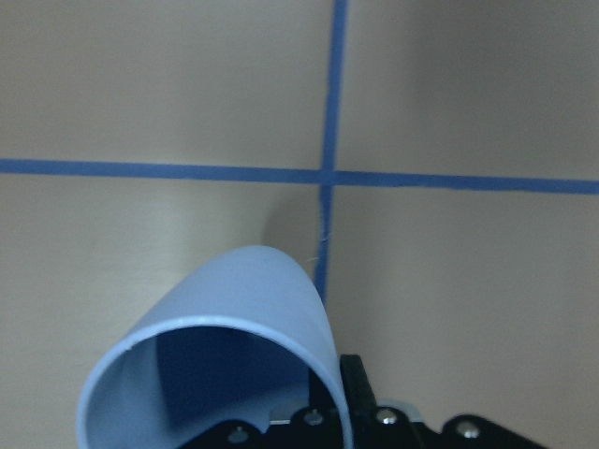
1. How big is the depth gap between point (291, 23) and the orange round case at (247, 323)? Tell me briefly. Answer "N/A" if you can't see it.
N/A
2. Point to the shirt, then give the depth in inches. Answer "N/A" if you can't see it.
N/A
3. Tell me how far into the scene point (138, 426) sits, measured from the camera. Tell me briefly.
Depth: 6.1 inches.
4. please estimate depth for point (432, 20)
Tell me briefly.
11.5 inches.
